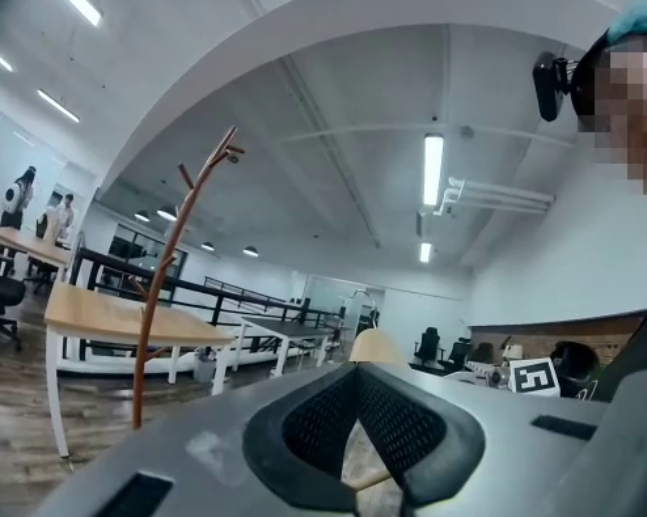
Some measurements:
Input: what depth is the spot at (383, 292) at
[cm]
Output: Approximately 559.6 centimeters.
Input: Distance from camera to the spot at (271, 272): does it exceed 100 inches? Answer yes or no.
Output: Yes
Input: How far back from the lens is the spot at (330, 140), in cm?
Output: The depth is 259.2 centimeters.
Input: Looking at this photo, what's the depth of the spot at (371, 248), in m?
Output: Approximately 6.056 meters.
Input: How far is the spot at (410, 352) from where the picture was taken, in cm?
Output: Close to 481.2 centimeters.
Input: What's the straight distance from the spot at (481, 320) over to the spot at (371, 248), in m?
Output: I get 3.695 meters.
